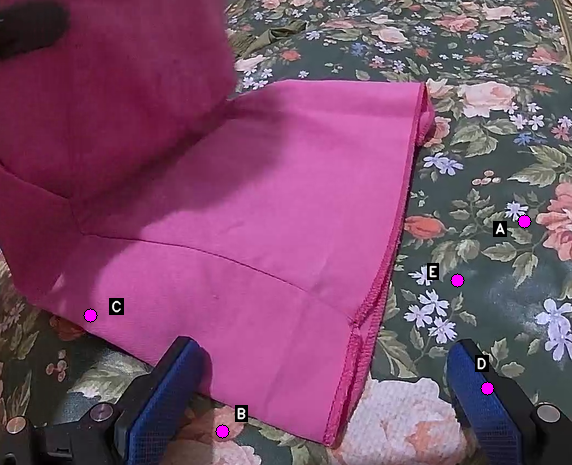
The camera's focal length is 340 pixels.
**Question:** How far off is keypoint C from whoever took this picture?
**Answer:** 11.7 cm

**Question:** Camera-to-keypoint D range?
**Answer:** 7.2 cm

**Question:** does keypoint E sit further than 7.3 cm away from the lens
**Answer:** yes

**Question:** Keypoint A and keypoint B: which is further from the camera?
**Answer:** keypoint A

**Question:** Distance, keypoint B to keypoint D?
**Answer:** 8.1 cm

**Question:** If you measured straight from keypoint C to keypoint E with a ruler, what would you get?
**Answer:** 16.3 cm

